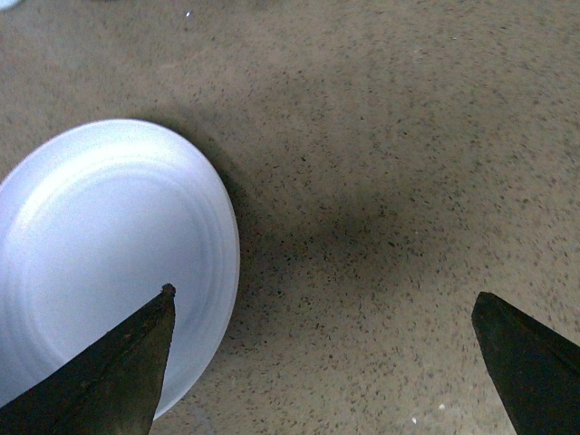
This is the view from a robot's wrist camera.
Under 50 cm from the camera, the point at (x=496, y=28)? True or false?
True.

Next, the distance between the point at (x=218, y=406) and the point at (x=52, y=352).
Close to 13.2 cm.

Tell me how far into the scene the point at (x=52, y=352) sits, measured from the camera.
It's roughly 26.0 cm from the lens.

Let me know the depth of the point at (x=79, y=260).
Roughly 27.3 cm from the viewpoint.

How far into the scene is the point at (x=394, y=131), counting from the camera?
25.5 cm.

